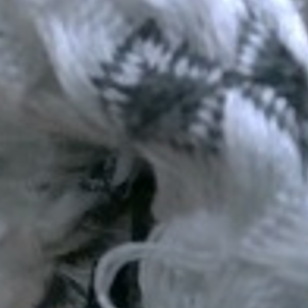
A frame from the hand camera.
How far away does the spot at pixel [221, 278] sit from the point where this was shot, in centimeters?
The camera sees the spot at pixel [221, 278] at a depth of 6.0 cm.
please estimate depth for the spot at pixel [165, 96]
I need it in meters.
The range from the camera to the spot at pixel [165, 96] is 0.057 m.
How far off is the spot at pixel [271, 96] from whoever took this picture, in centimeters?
The estimated depth of the spot at pixel [271, 96] from the camera is 5.6 cm.
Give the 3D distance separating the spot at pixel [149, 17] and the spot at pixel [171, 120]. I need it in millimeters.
The distance of the spot at pixel [149, 17] from the spot at pixel [171, 120] is about 9 mm.
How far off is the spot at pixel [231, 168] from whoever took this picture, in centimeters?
Relative to the camera, the spot at pixel [231, 168] sits at a depth of 5.7 cm.
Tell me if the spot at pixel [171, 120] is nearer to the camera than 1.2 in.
No
